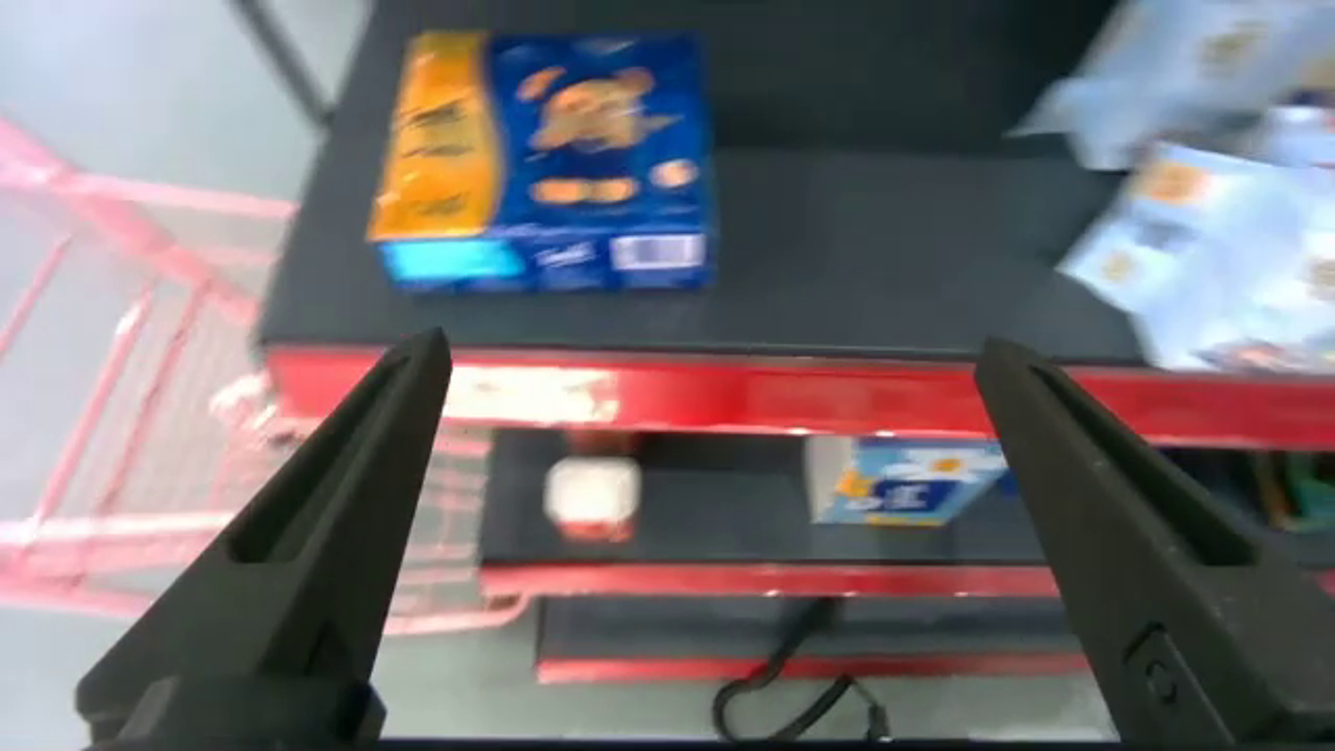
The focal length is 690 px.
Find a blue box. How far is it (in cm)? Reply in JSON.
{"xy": [547, 159], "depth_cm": 34.7}
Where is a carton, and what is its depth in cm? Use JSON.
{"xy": [897, 476], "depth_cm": 61.3}
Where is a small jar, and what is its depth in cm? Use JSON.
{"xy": [593, 495], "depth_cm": 68.4}
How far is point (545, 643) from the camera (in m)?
1.086
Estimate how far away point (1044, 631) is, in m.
1.051
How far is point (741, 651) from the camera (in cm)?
107.2
